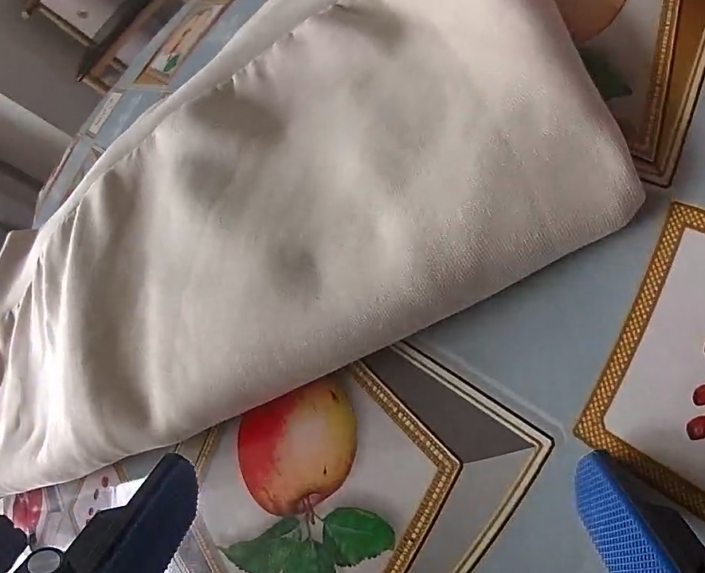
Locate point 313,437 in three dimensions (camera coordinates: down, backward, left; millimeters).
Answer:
(52, -165, 14)

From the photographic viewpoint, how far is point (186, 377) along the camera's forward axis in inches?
6.85

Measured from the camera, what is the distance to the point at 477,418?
0.132 m

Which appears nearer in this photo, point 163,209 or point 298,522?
point 298,522

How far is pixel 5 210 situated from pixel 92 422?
1.571 meters

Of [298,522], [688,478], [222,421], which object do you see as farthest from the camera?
[222,421]

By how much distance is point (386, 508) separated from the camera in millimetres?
139

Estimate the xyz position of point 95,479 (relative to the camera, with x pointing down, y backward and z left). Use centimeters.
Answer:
(10.7, -23.9, 15.0)

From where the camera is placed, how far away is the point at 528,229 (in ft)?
0.389

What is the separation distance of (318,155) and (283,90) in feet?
0.208

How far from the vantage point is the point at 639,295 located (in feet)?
0.362

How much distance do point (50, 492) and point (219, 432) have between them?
0.191 m

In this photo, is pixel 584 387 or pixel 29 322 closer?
pixel 584 387

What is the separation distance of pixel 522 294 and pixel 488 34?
8.0cm

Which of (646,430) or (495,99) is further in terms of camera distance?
(495,99)

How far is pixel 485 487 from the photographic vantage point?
123 millimetres

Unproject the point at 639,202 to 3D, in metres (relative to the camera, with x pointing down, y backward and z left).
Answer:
(-0.023, -0.108, -0.072)

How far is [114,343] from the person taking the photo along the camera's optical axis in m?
0.206

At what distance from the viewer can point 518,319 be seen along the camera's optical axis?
0.135 meters

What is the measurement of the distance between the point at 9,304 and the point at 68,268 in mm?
200

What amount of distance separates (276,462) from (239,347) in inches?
1.81

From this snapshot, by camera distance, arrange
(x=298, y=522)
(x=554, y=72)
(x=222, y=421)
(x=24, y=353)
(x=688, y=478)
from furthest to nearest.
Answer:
(x=24, y=353) > (x=222, y=421) > (x=298, y=522) > (x=554, y=72) > (x=688, y=478)

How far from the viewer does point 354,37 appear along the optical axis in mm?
196
